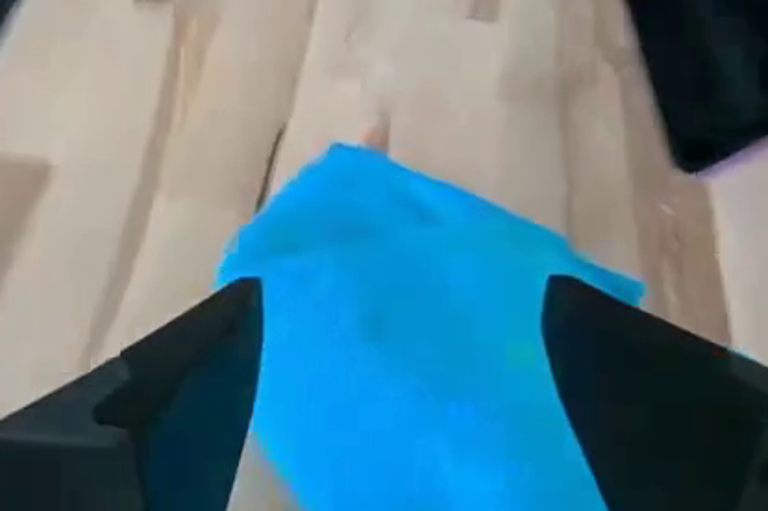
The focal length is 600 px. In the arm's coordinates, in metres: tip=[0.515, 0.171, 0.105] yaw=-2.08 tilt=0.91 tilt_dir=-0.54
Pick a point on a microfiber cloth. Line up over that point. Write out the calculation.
Microfiber cloth: at (413, 426)
Spot straight below the gripper: (377, 423)
Error right in the image ≈ 0.012 m
Error up in the image ≈ -0.001 m
Image right, in the arm's axes = (cos(yaw), sin(yaw)) = (cos(-2.08), sin(-2.08)) = (-0.487, -0.873)
Image up, in the arm's axes = (-sin(yaw), cos(yaw)) = (0.873, -0.487)
Move = error right · image right + error up · image up = 0.012 · (-0.487, -0.873) + (-0.001) · (0.873, -0.487) = (-0.007, -0.010) m
Target = tip + move = (0.515, 0.171) + (-0.007, -0.010) = (0.508, 0.161) m
Distance to move = √((-0.007)² + (-0.010)²) = 0.012 m
Lined up to begin with (within 0.02 m)? 0.012 < 0.02, so yes
